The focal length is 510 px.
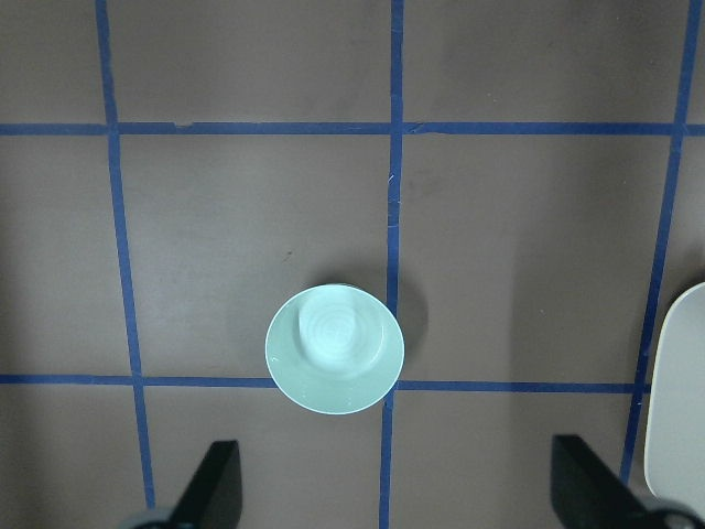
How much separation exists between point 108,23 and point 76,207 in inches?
6.29

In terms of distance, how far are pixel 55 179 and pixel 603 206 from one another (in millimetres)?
483

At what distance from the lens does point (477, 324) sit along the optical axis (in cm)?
47.7

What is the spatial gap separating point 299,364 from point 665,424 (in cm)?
35.6

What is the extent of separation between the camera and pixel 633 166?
1.437 ft

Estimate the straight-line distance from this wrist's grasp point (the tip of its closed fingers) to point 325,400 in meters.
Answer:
0.312

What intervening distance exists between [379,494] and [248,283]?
256 millimetres

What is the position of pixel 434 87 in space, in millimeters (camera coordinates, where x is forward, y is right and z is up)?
(426, 66, 147)

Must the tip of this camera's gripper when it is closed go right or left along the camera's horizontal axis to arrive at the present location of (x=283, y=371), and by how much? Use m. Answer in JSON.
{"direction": "left", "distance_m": 0.076}

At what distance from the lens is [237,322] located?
0.483 meters

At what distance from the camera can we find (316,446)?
0.514m

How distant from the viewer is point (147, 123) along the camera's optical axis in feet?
1.444

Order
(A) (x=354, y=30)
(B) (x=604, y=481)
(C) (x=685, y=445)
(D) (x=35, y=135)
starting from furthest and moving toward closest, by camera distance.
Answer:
(C) (x=685, y=445) > (D) (x=35, y=135) > (A) (x=354, y=30) > (B) (x=604, y=481)

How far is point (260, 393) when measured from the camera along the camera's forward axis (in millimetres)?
501

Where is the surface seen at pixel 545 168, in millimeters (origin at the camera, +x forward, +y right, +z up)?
(440, 164, 83)

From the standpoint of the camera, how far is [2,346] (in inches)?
19.52

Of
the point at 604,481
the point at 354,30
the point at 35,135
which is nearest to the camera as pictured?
the point at 604,481

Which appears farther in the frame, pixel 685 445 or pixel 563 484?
pixel 685 445

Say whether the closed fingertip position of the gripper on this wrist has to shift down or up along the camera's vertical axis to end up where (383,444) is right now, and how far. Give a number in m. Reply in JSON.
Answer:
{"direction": "down", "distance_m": 0.122}

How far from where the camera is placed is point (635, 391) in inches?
19.27

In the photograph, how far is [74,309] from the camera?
1.589 ft

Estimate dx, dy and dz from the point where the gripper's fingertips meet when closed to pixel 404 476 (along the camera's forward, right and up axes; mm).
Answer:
(359, 39, -157)

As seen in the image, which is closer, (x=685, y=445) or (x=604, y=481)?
(x=604, y=481)

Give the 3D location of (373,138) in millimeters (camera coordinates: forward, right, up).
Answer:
(438, 16, 108)

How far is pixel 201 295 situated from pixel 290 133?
0.171m

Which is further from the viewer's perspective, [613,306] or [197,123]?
[613,306]

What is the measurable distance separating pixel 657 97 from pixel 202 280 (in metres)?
0.424
